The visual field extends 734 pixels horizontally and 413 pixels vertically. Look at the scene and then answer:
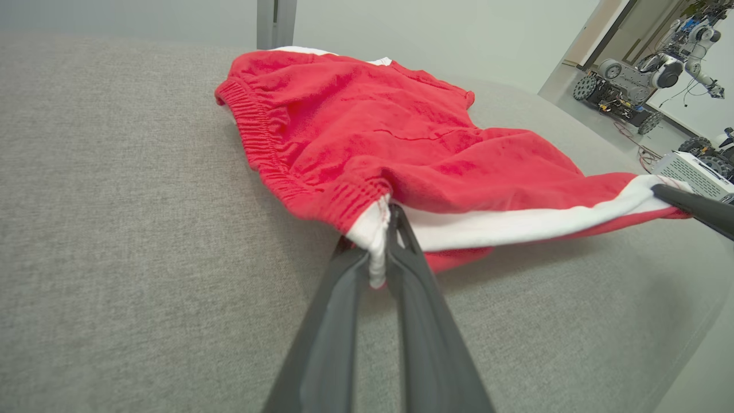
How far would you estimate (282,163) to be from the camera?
164 millimetres

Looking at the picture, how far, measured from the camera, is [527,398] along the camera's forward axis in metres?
0.15

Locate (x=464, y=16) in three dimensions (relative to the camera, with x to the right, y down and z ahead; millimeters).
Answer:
(260, -482, 733)

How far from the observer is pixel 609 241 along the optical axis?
0.26m

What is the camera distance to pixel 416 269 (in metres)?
0.07

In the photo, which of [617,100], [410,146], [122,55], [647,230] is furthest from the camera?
[617,100]

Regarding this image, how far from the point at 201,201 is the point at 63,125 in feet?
0.35

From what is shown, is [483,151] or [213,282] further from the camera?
[483,151]

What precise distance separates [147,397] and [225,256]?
0.06 meters

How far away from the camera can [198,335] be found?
0.12 meters

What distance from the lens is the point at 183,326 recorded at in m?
0.12

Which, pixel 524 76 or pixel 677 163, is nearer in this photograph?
pixel 524 76

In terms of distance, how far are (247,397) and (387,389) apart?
6.1cm

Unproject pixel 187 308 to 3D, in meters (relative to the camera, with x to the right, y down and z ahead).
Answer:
(-0.080, 0.050, 0.122)

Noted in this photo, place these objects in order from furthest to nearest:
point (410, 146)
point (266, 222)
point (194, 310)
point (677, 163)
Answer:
point (677, 163) > point (410, 146) > point (266, 222) > point (194, 310)

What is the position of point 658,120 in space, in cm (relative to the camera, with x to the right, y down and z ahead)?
(236.8, -62.8, 216.7)

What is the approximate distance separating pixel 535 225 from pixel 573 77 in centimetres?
392.0

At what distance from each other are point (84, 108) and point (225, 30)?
48.0cm

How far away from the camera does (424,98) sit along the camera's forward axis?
0.905ft

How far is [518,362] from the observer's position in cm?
15.8

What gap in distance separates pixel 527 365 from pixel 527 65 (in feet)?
3.50

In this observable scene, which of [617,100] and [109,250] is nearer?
[109,250]

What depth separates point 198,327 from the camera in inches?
4.70
